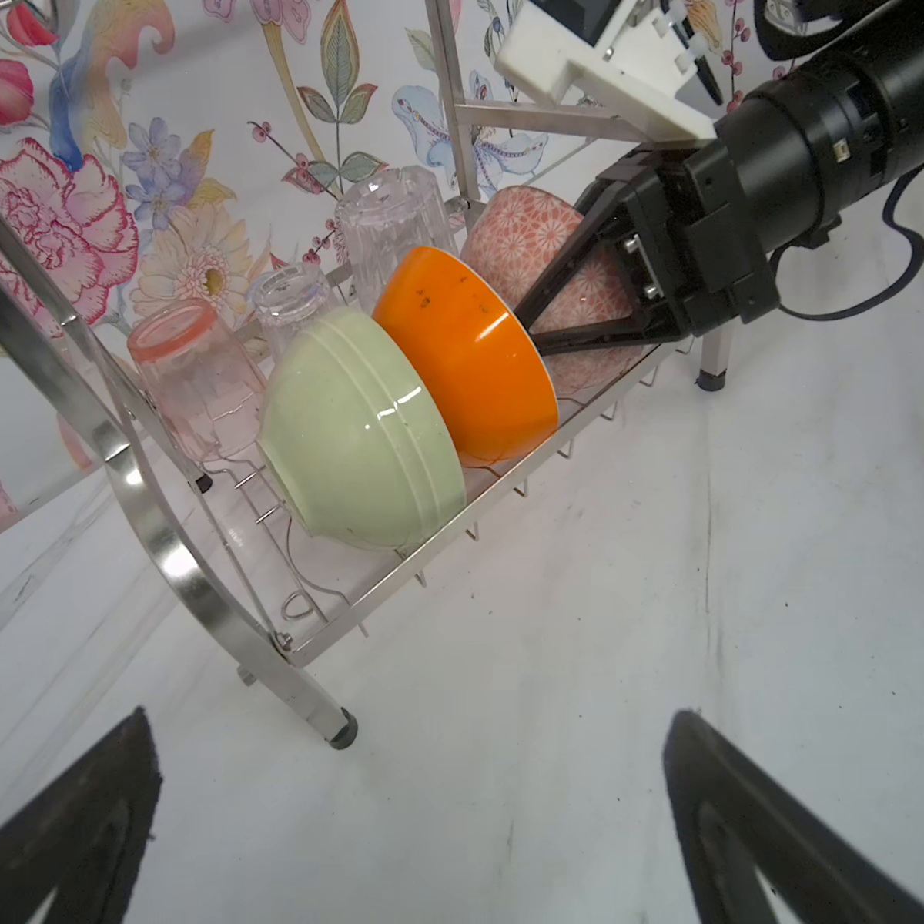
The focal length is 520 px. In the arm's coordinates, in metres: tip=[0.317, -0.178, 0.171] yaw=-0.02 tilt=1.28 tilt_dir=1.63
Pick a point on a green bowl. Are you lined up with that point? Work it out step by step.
Green bowl: pixel (359, 432)
Spot straight below the gripper: (511, 900)
Error right in the image: about -0.027 m
Error up in the image: about 0.122 m
Image right, in the arm's axes = (cos(yaw), sin(yaw)) = (cos(-0.02), sin(-0.02)) = (1.000, -0.020)
Image up, in the arm's axes = (-sin(yaw), cos(yaw)) = (0.020, 1.000)
Move = error right * image right + error up * image up = -0.027 * (1.000, -0.020) + 0.122 * (0.020, 1.000) = (-0.025, 0.123) m
Target = tip + move = (0.317, -0.178) + (-0.025, 0.123) = (0.292, -0.055) m
Length of the move = sqrt((-0.025)^2 + 0.123^2) = 0.126 m
Lined up (within 0.02 m)? 0.126 >= 0.02, so no
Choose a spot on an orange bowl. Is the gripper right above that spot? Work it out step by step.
Orange bowl: pixel (467, 353)
Spot straight below the gripper: (511, 900)
Error right in the image: about 0.019 m, after correcting for the viewing angle (in raw pixels, the point is left of the landing spot)
Error up in the image: about 0.158 m
Image right, in the arm's axes = (cos(yaw), sin(yaw)) = (cos(-0.02), sin(-0.02)) = (1.000, -0.020)
Image up, in the arm's axes = (-sin(yaw), cos(yaw)) = (0.020, 1.000)
Move = error right * image right + error up * image up = 0.019 * (1.000, -0.020) + 0.158 * (0.020, 1.000) = (0.022, 0.158) m
Target = tip + move = (0.317, -0.178) + (0.022, 0.158) = (0.339, -0.020) m
Length of the move = sqrt(0.022^2 + 0.158^2) = 0.160 m
Lined up (within 0.02 m)? 0.160 >= 0.02, so no
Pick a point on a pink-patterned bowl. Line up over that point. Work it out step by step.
Pink-patterned bowl: pixel (527, 232)
Spot straight below the gripper: (511, 900)
Error right in the image: about 0.057 m
Error up in the image: about 0.215 m
Image right, in the arm's axes = (cos(yaw), sin(yaw)) = (cos(-0.02), sin(-0.02)) = (1.000, -0.020)
Image up, in the arm's axes = (-sin(yaw), cos(yaw)) = (0.020, 1.000)
Move = error right * image right + error up * image up = 0.057 * (1.000, -0.020) + 0.215 * (0.020, 1.000) = (0.061, 0.214) m
Target = tip + move = (0.317, -0.178) + (0.061, 0.214) = (0.378, 0.036) m
Length of the move = sqrt(0.061^2 + 0.214^2) = 0.223 m
Already lined up (within 0.02 m)? 0.223 >= 0.02, so no
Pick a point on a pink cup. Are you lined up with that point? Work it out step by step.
Pink cup: pixel (192, 376)
Spot straight below the gripper: (511, 900)
Error right in the image: about -0.150 m
Error up in the image: about 0.228 m
Image right, in the arm's axes = (cos(yaw), sin(yaw)) = (cos(-0.02), sin(-0.02)) = (1.000, -0.020)
Image up, in the arm's axes = (-sin(yaw), cos(yaw)) = (0.020, 1.000)
Move = error right * image right + error up * image up = -0.150 * (1.000, -0.020) + 0.228 * (0.020, 1.000) = (-0.145, 0.231) m
Target = tip + move = (0.317, -0.178) + (-0.145, 0.231) = (0.172, 0.053) m
Length of the move = sqrt((-0.145)^2 + 0.231^2) = 0.273 m
Lined up (within 0.02 m)? 0.273 >= 0.02, so no
